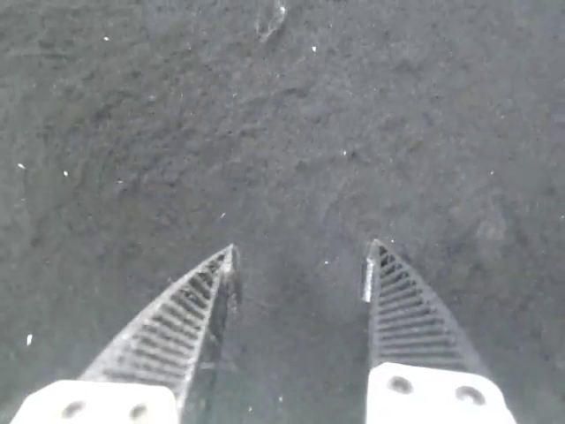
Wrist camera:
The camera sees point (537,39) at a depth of 6in.
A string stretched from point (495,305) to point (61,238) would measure 6in.
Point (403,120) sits 6in from the camera.
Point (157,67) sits 6in from the camera.
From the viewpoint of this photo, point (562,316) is 6in away.
